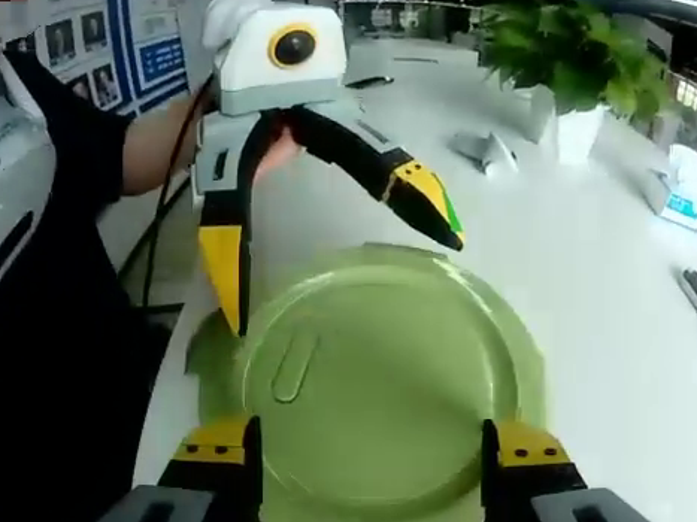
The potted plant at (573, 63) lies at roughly 0.319 meters from the camera.
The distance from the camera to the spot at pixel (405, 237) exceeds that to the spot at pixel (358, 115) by 0.126 meters.
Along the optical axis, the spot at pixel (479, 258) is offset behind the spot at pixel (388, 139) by 0.105 meters.
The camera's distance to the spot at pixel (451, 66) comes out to 1.302 meters.
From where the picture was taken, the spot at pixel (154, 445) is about 0.170 meters away.
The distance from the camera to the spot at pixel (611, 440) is 0.141 meters.
